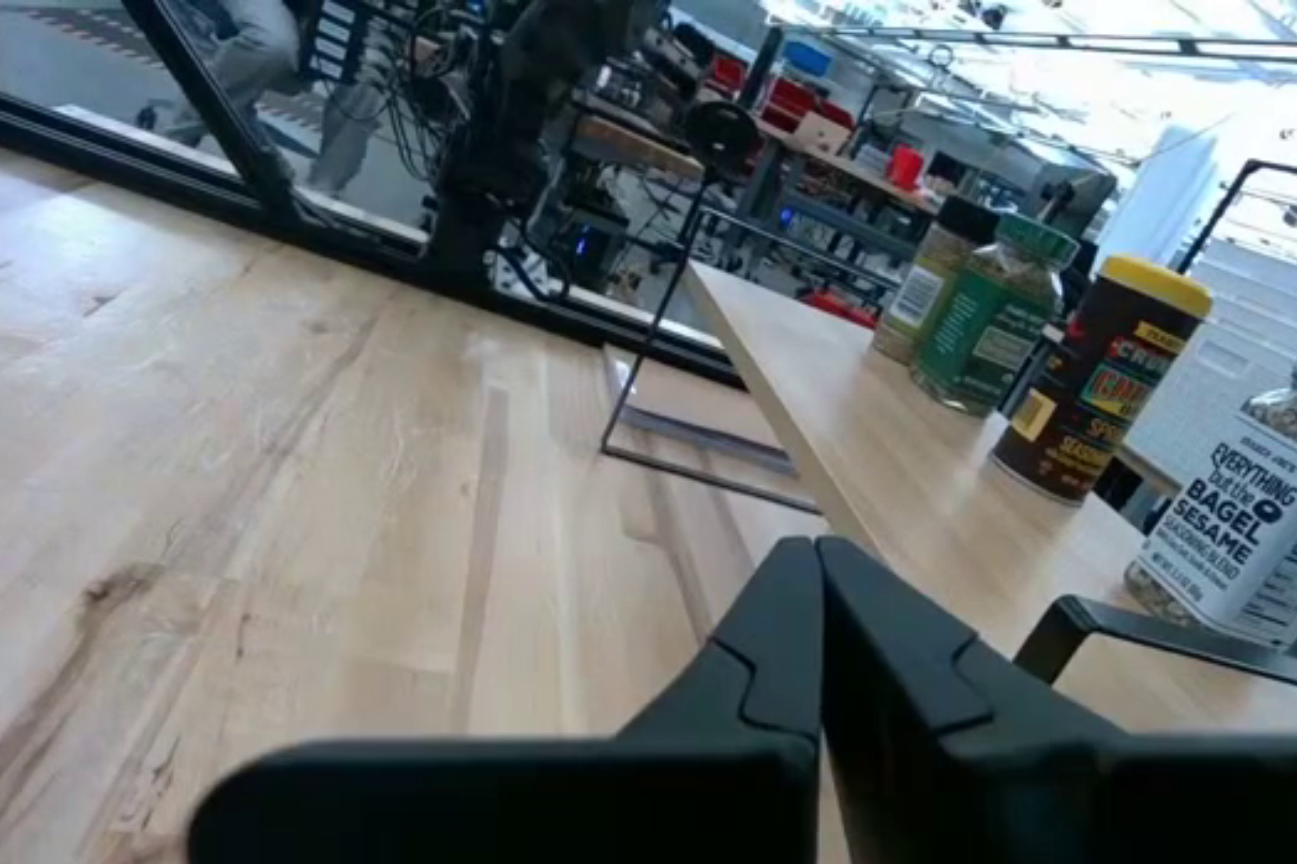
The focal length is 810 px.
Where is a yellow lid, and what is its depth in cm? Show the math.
Location: (1167, 285)
Edges: (1107, 260), (1211, 306)
Size in the image = √((1211 - 1107)² + (306 - 260)²) = 114 px
Physical size ≈ 4.8 cm
Distance = focal length · physical size / size in the image = 810 · 4.8 / 114 = 34.1 cm
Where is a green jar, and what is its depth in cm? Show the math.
Location: (1001, 305)
Edges: (951, 289), (1037, 337)
Size in the image = √((1037 - 951)² + (337 - 289)²) = 98 px
Physical size ≈ 5.4 cm
Distance = focal length · physical size / size in the image = 810 · 5.4 / 98 = 44.6 cm
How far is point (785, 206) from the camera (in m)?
5.027
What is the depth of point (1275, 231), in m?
3.991
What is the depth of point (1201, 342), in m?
1.178
